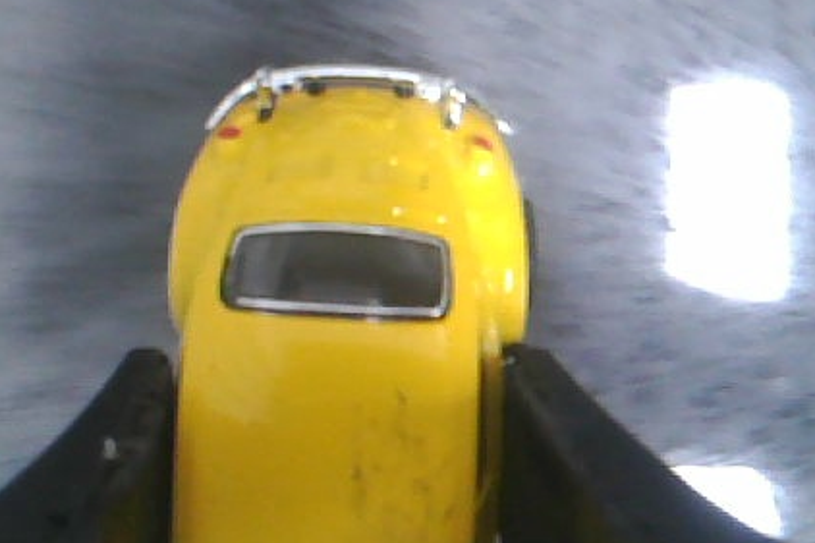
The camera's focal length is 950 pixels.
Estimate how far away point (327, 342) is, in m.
0.09
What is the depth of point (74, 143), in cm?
15.6
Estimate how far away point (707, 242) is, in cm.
14.0
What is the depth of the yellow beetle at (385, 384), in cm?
10.4
